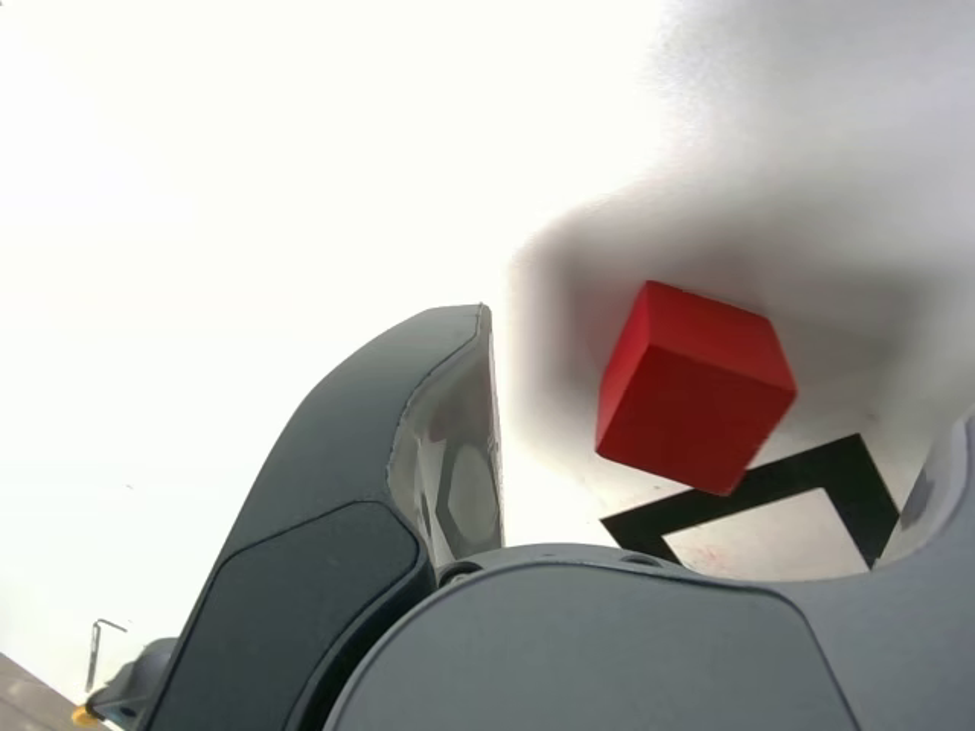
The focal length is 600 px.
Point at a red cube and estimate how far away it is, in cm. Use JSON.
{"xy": [698, 387], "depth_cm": 15.3}
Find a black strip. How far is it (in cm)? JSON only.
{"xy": [841, 468], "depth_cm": 20.3}
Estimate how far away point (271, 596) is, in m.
0.066
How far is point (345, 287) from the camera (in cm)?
20.7
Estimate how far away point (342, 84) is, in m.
0.171
